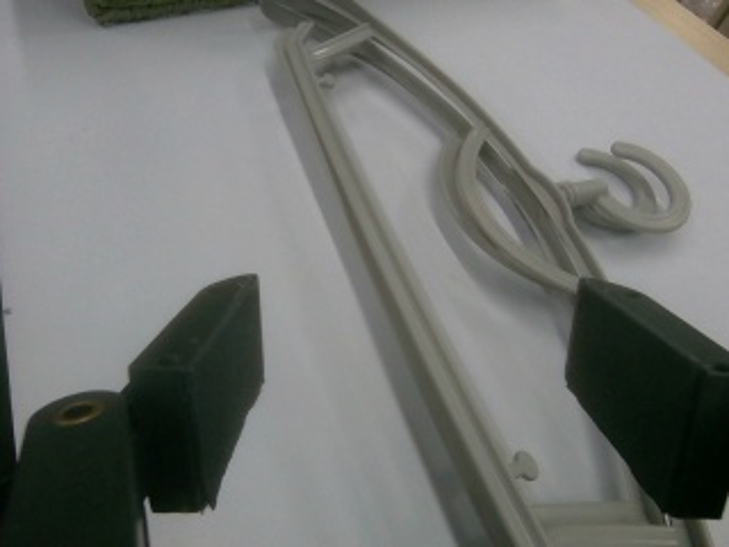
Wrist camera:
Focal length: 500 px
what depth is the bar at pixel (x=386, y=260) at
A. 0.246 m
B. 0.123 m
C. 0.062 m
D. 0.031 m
A
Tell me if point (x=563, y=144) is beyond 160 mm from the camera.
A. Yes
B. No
A
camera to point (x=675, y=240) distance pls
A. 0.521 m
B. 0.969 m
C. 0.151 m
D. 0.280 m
D
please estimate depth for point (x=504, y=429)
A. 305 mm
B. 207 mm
B
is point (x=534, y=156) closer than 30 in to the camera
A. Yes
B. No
A
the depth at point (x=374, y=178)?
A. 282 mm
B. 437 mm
A
